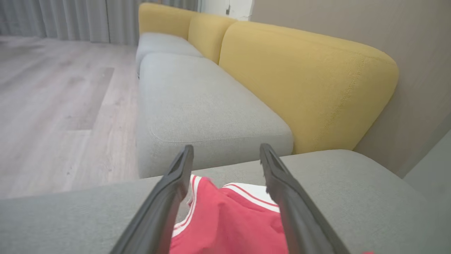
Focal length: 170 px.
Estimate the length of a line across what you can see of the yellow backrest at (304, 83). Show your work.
Physical span ≈ 44.6 cm
Opposite edges: (294, 137), (315, 34)
Span in the image = √((315 - 294)² + (137 - 34)²) = 105 px
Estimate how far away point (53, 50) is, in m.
1.99
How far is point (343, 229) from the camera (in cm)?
29.1
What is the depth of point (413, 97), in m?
0.61
